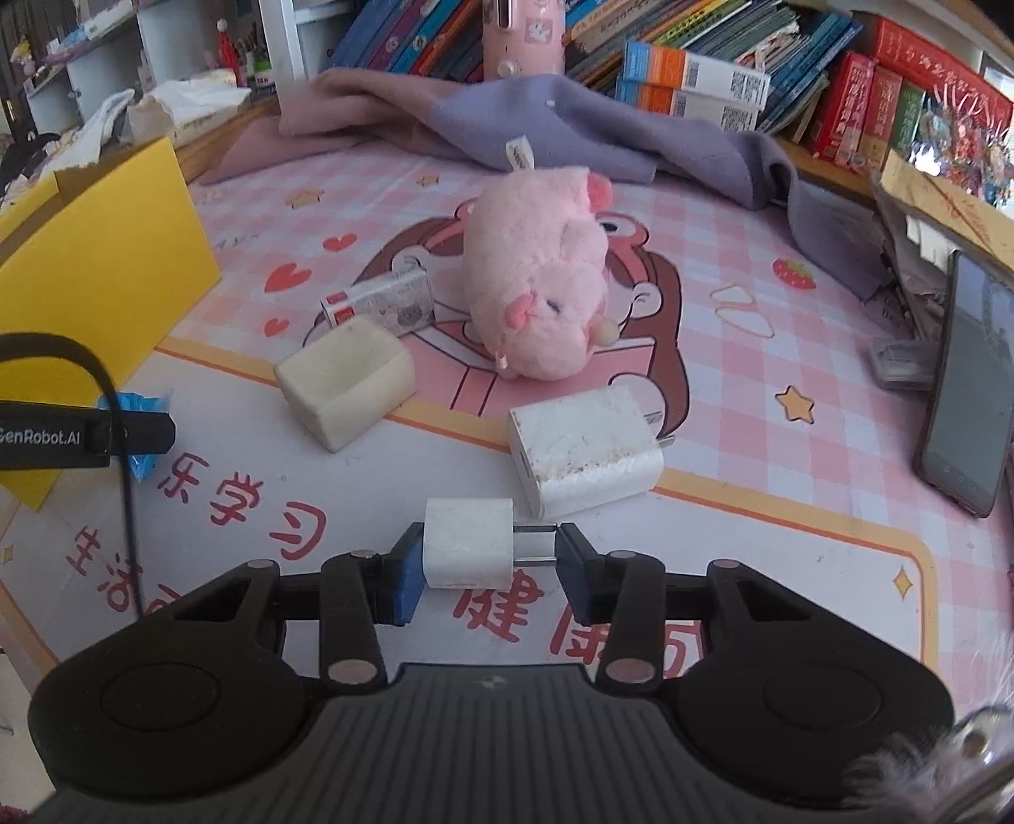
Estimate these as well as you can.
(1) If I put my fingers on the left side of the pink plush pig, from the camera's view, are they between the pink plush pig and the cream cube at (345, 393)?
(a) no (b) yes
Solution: (b) yes
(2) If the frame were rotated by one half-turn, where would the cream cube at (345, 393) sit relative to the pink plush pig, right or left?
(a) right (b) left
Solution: (a) right
